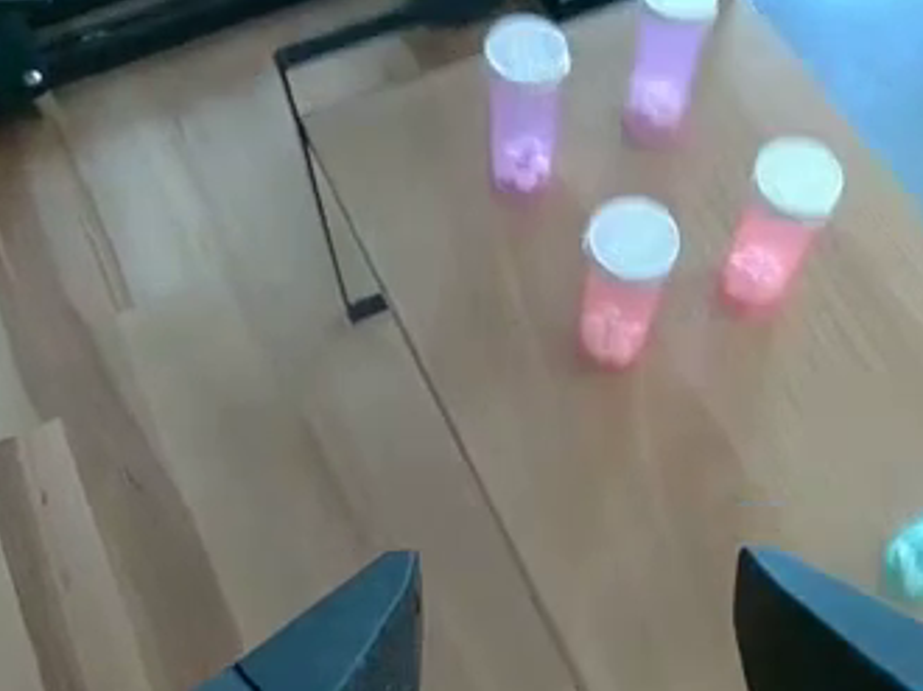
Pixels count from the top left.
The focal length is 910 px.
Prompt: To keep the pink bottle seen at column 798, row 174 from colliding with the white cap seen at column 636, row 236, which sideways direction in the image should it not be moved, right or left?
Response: Left.

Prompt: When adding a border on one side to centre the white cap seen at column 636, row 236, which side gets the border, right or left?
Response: Right.

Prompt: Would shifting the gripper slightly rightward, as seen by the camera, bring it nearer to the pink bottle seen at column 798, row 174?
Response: Yes.

